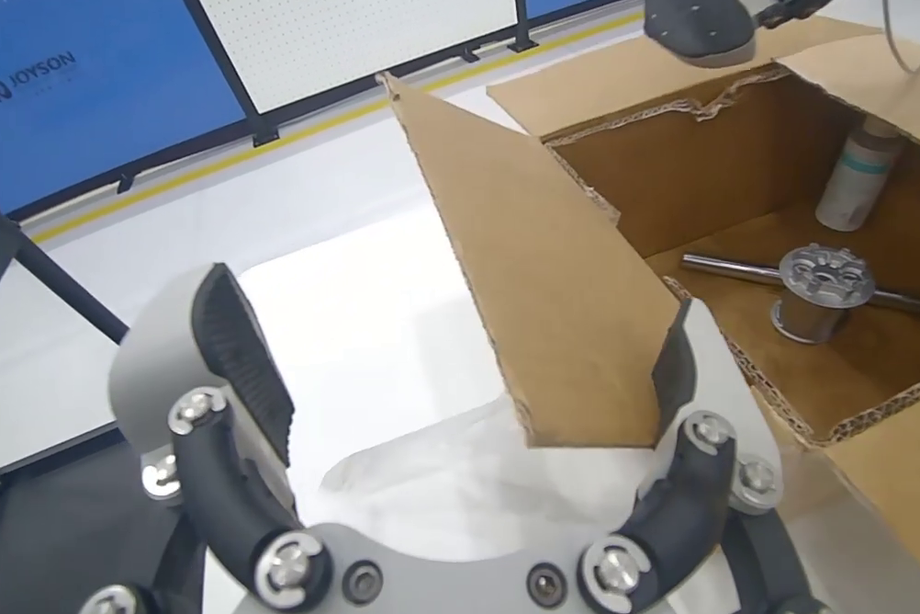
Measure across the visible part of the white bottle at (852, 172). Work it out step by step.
True size ≈ 4.0 cm
Edge pixels: (835, 164), (883, 187)
Size in the image = √((883 − 835)² + (187 − 164)²) = 53 px
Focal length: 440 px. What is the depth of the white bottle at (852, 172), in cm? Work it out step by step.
Distance = focal length × true size / size in the image = 440 × 4.0 / 53 = 33.2 cm
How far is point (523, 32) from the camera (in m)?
2.350
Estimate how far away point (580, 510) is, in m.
0.287
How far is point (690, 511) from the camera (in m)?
0.069
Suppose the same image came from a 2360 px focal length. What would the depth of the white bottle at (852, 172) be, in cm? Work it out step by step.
Distance = focal length × true size / size in the image = 2360 × 4.0 / 53 = 178.1 cm
